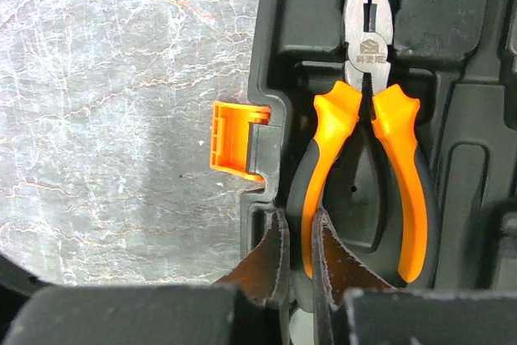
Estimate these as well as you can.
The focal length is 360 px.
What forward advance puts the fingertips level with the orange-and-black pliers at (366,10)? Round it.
~6 cm
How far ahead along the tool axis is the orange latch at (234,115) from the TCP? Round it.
~6 cm
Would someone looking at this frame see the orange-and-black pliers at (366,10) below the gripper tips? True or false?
False
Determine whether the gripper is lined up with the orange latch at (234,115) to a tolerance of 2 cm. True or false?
False
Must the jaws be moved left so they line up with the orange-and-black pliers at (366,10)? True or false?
False
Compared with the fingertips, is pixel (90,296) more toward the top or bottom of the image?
Bottom
